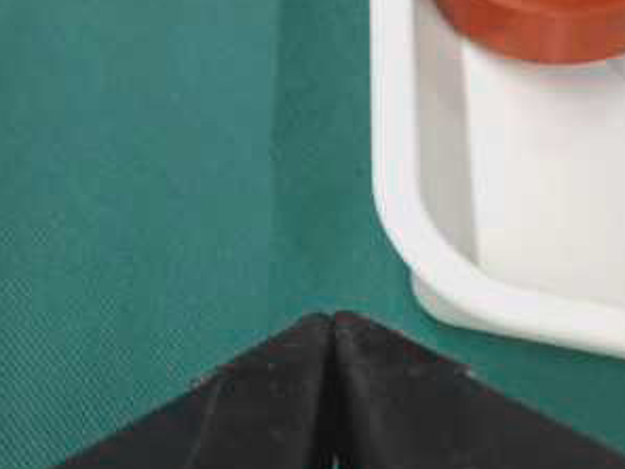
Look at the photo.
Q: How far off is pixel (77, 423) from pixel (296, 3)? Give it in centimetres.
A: 11.9
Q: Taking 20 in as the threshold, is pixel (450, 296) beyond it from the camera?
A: No
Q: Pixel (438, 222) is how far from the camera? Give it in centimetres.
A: 28.5
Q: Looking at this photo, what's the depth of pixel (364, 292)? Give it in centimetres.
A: 26.4
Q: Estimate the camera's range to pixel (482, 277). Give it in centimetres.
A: 23.4
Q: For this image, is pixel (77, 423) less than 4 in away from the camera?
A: No
